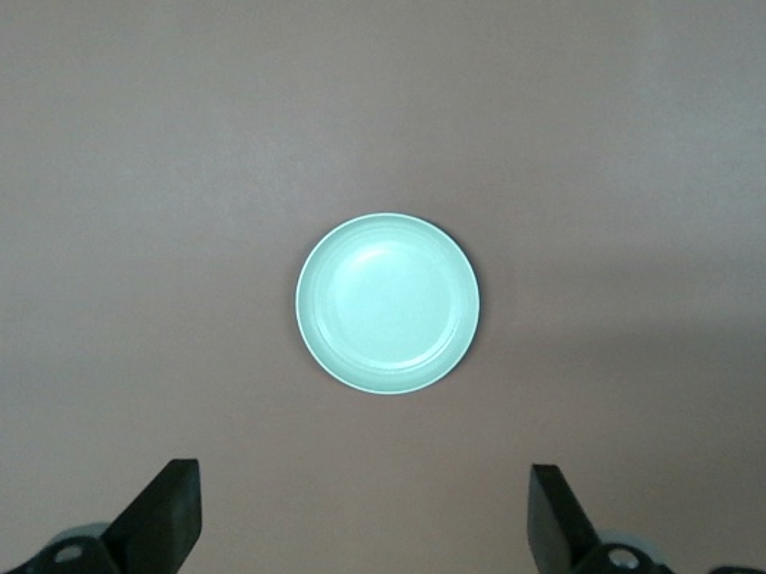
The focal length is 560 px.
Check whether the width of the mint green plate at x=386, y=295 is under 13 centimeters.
No
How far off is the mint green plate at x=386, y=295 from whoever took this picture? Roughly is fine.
25 inches
